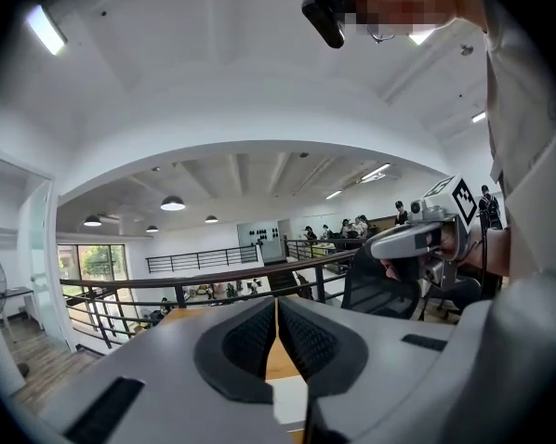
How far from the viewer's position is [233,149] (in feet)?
4.008

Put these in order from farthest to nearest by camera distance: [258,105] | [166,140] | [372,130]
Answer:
1. [372,130]
2. [258,105]
3. [166,140]

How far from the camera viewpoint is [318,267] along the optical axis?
3.897 ft

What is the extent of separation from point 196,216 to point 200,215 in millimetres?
185

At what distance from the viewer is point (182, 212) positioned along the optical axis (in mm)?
5849

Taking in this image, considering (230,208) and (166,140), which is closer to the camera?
(166,140)

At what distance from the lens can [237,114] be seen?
3.806ft

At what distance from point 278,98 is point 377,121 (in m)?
1.454

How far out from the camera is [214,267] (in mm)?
6157

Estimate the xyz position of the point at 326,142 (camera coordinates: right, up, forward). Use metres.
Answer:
(0.503, 0.827, 1.305)

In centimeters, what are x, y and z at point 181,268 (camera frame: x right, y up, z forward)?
(-469.0, -225.9, 581.1)

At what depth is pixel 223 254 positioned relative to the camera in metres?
6.334

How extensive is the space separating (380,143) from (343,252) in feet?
5.132

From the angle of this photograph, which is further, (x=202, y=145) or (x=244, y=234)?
(x=244, y=234)

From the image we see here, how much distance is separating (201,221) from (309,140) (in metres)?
6.190

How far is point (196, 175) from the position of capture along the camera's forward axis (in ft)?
12.952

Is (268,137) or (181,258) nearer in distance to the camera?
(268,137)

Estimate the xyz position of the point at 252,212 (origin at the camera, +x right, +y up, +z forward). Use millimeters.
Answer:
(-1215, 469, 6573)

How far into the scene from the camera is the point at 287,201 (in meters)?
6.975

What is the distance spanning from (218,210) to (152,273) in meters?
4.723

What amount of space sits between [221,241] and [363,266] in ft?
21.338

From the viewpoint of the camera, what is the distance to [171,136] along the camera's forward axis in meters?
1.030

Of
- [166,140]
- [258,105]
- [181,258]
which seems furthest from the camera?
[181,258]
